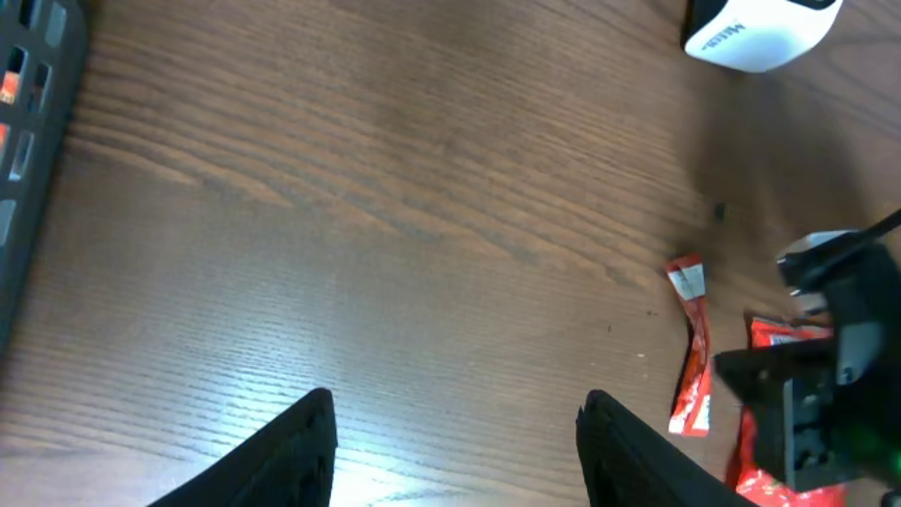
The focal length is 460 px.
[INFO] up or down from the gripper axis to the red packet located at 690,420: down
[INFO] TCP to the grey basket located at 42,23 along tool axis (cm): 18
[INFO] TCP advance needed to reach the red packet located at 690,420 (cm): 21
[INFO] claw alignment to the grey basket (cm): left 20, up 8
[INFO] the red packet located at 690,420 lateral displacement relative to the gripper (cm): right 20
